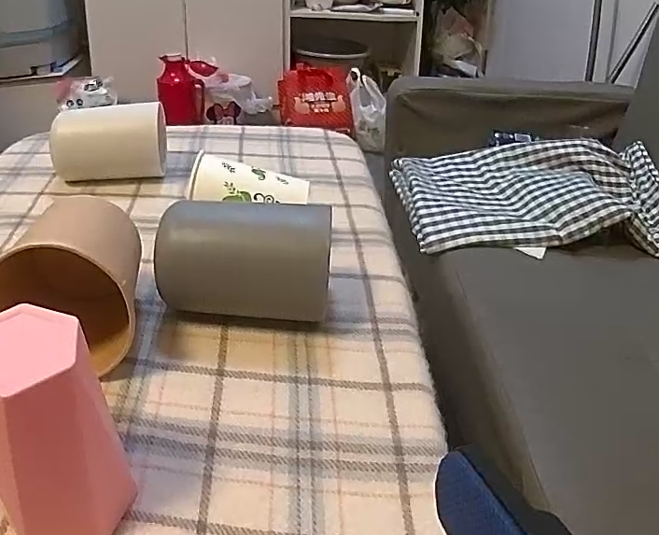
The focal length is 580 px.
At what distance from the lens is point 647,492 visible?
1.641 ft

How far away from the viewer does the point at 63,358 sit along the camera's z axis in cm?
18.2

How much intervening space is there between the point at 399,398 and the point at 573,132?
1.02 m

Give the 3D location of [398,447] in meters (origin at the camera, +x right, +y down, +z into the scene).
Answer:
(0.037, 0.090, 0.282)

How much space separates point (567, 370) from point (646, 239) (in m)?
0.38

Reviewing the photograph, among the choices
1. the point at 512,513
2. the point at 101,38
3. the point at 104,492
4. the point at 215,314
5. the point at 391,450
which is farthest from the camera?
the point at 101,38

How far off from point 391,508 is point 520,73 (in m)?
1.92

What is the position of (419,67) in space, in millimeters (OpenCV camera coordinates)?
(386, -790, 2203)

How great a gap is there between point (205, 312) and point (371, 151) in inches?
64.95

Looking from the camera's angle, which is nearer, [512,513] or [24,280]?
[512,513]

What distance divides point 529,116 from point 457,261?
1.584 ft

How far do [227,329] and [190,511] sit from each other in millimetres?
132

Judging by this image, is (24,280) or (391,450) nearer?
(391,450)

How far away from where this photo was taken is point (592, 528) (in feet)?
1.54

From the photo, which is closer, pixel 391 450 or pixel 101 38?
pixel 391 450

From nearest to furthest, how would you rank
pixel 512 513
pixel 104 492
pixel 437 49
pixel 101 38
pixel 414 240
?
pixel 512 513, pixel 104 492, pixel 414 240, pixel 101 38, pixel 437 49

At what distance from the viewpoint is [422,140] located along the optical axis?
1128 mm

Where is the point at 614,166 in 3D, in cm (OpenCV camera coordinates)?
(54.7, -18.5, 98.2)

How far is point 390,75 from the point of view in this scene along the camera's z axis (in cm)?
217.5

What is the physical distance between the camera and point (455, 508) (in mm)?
104

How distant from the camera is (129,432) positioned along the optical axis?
270mm

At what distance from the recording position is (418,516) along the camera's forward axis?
0.25 metres

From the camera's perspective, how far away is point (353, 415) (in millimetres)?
298
